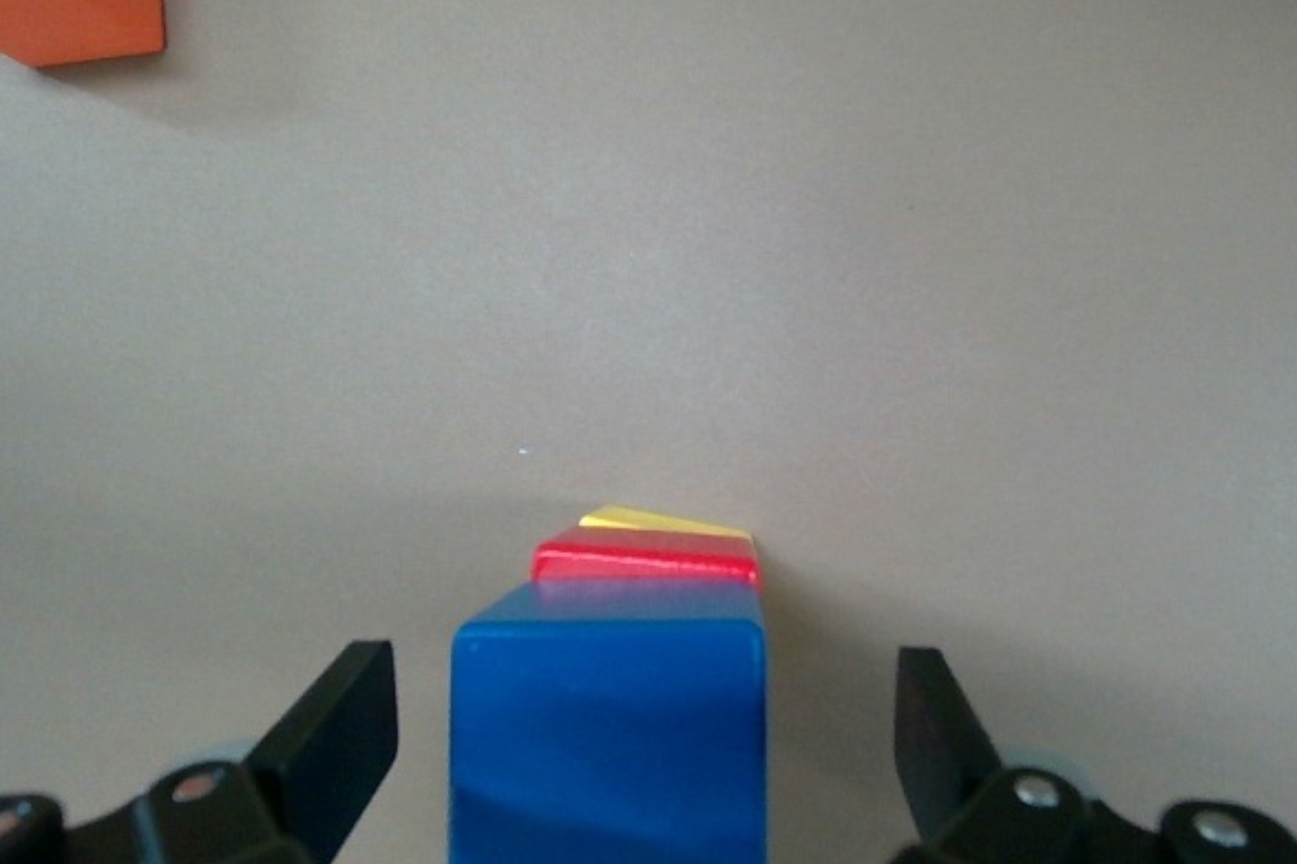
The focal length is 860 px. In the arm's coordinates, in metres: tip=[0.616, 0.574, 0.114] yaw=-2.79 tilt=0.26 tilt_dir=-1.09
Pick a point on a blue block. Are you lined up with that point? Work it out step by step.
Blue block: pixel (613, 739)
Spot straight below the gripper: (656, 668)
Offset right in the image ≈ -0.005 m
Offset up in the image ≈ -0.008 m
Image right, in the arm's axes = (cos(yaw), sin(yaw)) = (cos(-2.79), sin(-2.79)) = (-0.939, -0.344)
Image up, in the arm's axes = (-sin(yaw), cos(yaw)) = (0.344, -0.939)
Move = offset right × image right + offset up × image up = -0.005 × (-0.939, -0.344) + (-0.008) × (0.344, -0.939) = (0.002, 0.009) m
Target = tip + move = (0.616, 0.574) + (0.002, 0.009) = (0.618, 0.583) m
Length of the move = √(0.002² + 0.009²) = 0.009 m
Lined up (within 0.02 m)? 0.009 < 0.02, so yes
